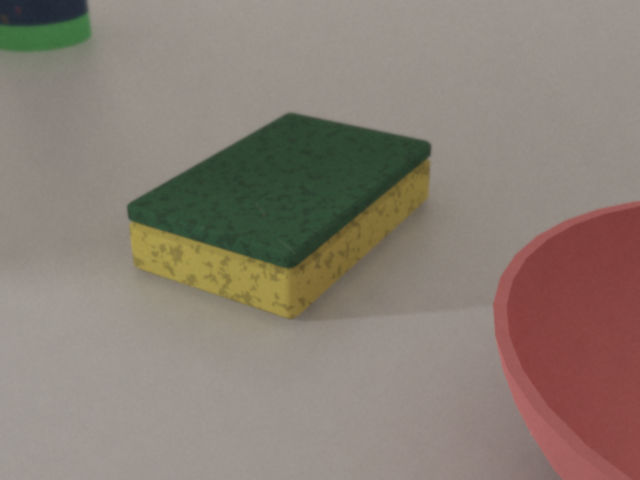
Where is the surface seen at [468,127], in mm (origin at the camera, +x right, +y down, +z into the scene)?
(69, -52, 411)

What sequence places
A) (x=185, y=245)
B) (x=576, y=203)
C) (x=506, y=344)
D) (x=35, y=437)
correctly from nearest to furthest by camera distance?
1. (x=506, y=344)
2. (x=35, y=437)
3. (x=185, y=245)
4. (x=576, y=203)

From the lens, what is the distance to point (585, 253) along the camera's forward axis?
23.8 centimetres

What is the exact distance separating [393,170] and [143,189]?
10.6 centimetres

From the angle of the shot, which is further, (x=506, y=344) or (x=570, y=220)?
(x=570, y=220)

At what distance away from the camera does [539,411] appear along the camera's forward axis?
0.550 feet

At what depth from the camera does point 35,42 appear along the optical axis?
0.517m

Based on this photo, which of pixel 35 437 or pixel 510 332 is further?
pixel 35 437

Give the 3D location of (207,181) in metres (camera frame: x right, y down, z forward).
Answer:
(-0.038, -0.020, 0.301)

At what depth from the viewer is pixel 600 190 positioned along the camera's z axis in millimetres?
351

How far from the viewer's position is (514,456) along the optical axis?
0.218 metres

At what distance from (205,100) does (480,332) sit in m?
0.230

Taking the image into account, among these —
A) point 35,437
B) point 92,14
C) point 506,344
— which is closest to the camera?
point 506,344

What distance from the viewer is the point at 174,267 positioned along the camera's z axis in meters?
0.286

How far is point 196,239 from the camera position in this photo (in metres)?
0.275

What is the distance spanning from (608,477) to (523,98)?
31.8cm

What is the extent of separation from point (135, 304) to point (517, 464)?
129mm

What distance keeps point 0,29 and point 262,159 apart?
27.6cm

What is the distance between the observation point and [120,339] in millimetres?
263

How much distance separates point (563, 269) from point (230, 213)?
105mm

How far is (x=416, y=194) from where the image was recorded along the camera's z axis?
33.0cm

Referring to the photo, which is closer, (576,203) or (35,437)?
(35,437)

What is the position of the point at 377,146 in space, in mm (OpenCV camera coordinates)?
(21, -35, 328)
